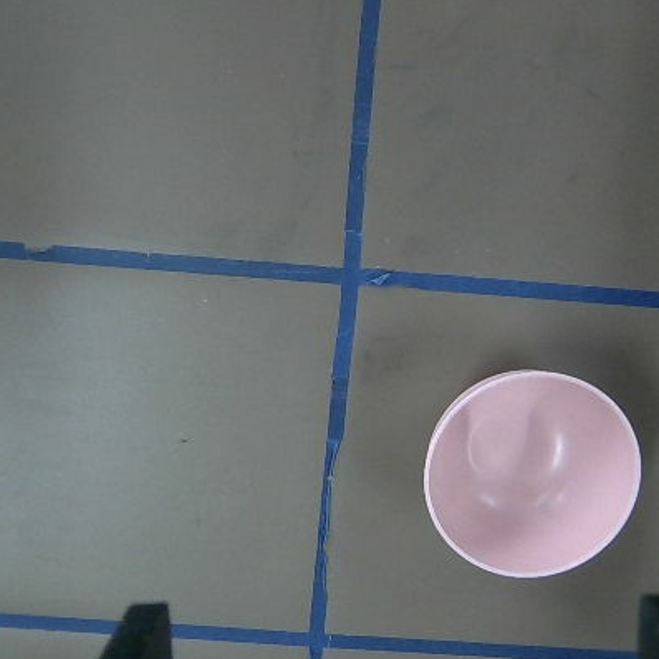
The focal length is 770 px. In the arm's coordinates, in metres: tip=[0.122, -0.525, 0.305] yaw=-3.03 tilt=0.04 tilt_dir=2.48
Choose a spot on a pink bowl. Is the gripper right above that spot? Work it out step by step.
Pink bowl: pixel (532, 469)
Where the gripper would land: (351, 369)
Error right in the picture ≈ 0.109 m
Error up in the picture ≈ -0.066 m
Picture right, in the arm's axes = (cos(yaw), sin(yaw)) = (cos(-3.03), sin(-3.03)) = (-0.994, -0.111)
Picture up, in the arm's axes = (-sin(yaw), cos(yaw)) = (0.111, -0.994)
Move = error right × picture right + error up × picture up = 0.109 × (-0.994, -0.111) + (-0.066) × (0.111, -0.994) = (-0.116, 0.054) m
Target = tip + move = (0.122, -0.525) + (-0.116, 0.054) = (0.006, -0.471) m
Length of the move = √((-0.116)² + 0.054²) = 0.128 m
Lined up (within 0.02 m)? 0.128 ≥ 0.02, so no
